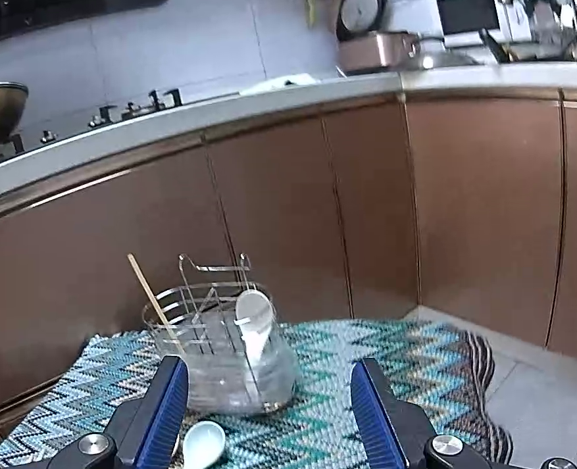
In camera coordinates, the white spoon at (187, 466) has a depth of 35.1 centimetres.
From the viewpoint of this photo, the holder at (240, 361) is 39.0 centimetres away.
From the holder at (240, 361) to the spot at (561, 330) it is 89.2 centimetres.
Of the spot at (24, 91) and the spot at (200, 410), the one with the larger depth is the spot at (24, 91).
